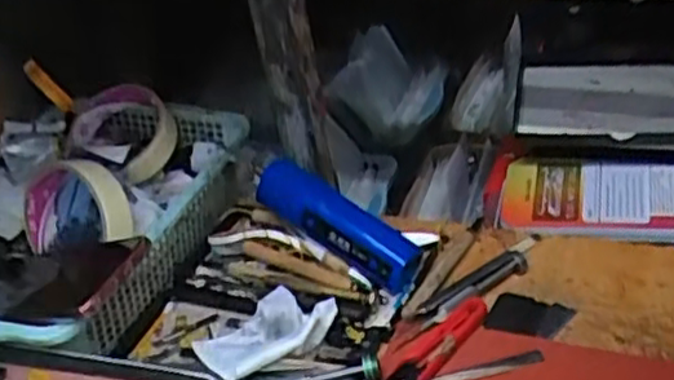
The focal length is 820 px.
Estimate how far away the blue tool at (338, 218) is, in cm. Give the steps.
Edge pixels: (262, 169), (414, 279)
True size across the view ≈ 14.1 cm
Size in the image = √((414 - 262)² + (279 - 169)²) = 188 px
Depth = focal length · true size / size in the image = 820 · 14.1 / 188 = 61.5 cm
